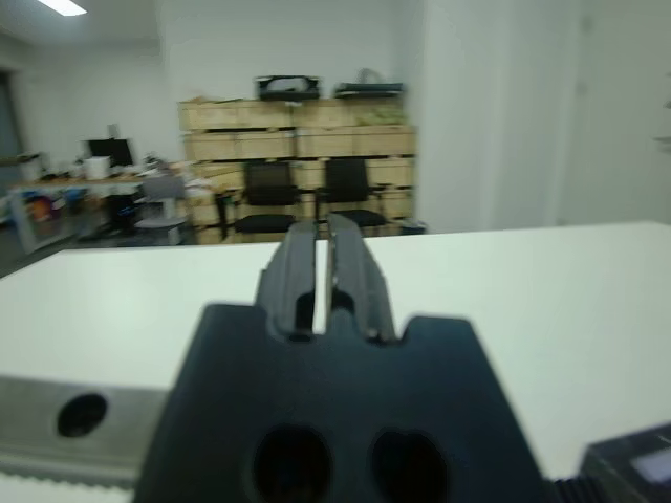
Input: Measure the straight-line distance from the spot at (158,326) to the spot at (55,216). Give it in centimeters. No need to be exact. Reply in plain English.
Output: Measured point to point, the spot at (158,326) and the spot at (55,216) are 492 cm apart.
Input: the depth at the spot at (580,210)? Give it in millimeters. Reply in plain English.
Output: The spot at (580,210) lies at roughly 2267 mm from the camera.
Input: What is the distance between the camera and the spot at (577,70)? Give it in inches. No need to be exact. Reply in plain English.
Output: Measured from the camera, the spot at (577,70) is 84 in away.
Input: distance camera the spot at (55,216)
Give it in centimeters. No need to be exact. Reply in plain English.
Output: In this image, the depth of the spot at (55,216) is roughly 400 cm.
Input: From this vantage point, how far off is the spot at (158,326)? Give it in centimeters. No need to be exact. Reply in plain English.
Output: Seen from the camera, the spot at (158,326) lies at a depth of 34 cm.
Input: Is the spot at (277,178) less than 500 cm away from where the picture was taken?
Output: yes
